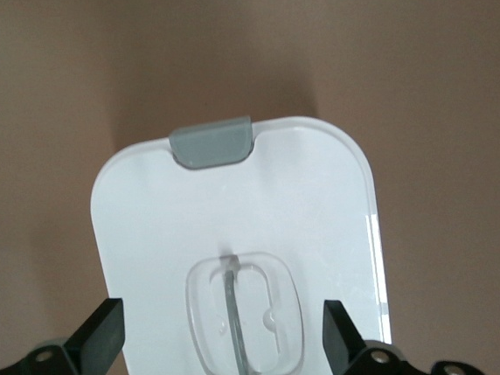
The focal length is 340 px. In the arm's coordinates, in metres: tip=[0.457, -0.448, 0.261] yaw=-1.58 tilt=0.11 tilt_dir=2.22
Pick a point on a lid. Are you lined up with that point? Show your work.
Lid: pixel (240, 225)
Where the gripper would land: (244, 245)
Offset right in the picture ≈ -0.002 m
Offset up in the picture ≈ 0.018 m
Picture right, in the arm's axes = (cos(yaw), sin(yaw)) = (cos(-1.58), sin(-1.58)) = (-0.009, -1.000)
Picture up, in the arm's axes = (-sin(yaw), cos(yaw)) = (1.000, -0.009)
Move = offset right × picture right + offset up × picture up = -0.002 × (-0.009, -1.000) + 0.018 × (1.000, -0.009) = (0.018, 0.002) m
Target = tip + move = (0.457, -0.448) + (0.018, 0.002) = (0.475, -0.446) m
Distance to move = √(0.018² + 0.002²) = 0.018 m
Lined up (within 0.02 m)? 0.018 < 0.02, so yes
